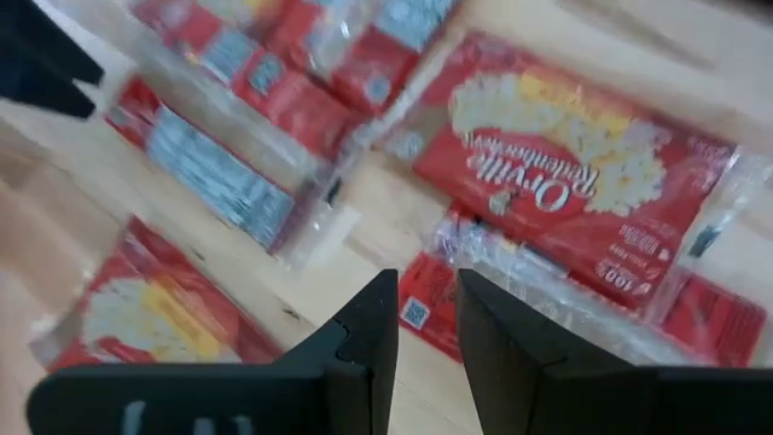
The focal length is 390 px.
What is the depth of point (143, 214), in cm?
26.7
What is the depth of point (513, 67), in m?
0.225
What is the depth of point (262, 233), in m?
0.231
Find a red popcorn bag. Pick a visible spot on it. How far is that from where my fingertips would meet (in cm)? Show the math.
Where the fingertips would meet: pixel (428, 286), depth ≈ 10.9 cm
Red popcorn bag: pixel (597, 179), depth ≈ 19.3 cm
Forward = object depth - fingertip depth = 19.3 - 10.9 = 8.4 cm
Right of the fingertips ≈ 9.2 cm
Down from the fingertips ≈ -3.8 cm
Total distance = √(forward² + right² + down²) = √(8.4² + 9.2² + (-3.8)²) = 13.0 cm
